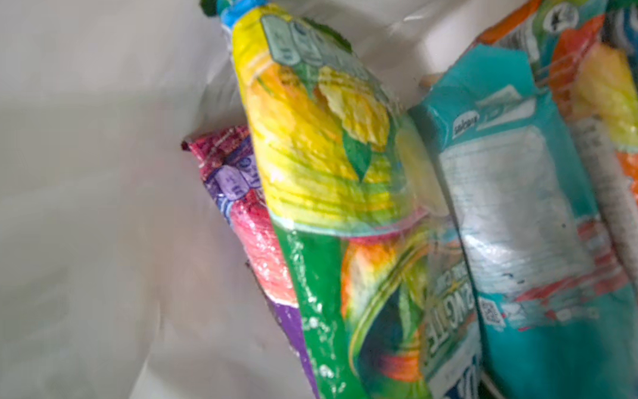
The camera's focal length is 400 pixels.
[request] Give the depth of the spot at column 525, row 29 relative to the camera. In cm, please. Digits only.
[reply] 11.6
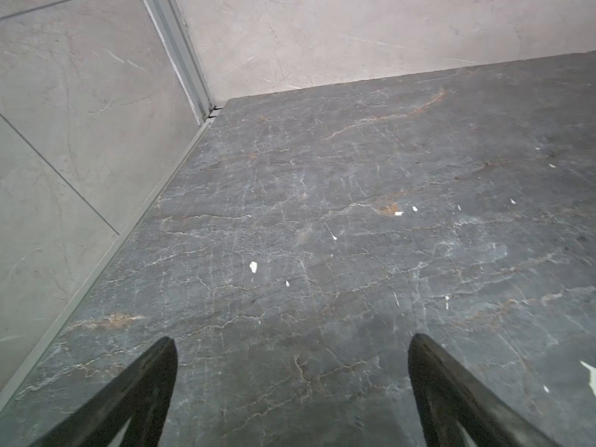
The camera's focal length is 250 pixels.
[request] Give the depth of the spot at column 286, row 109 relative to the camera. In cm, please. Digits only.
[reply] 37.8
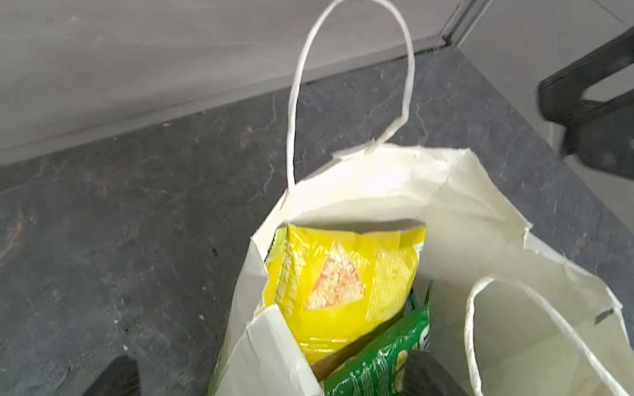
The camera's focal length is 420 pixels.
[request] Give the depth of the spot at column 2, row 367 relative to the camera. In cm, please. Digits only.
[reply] 34.8
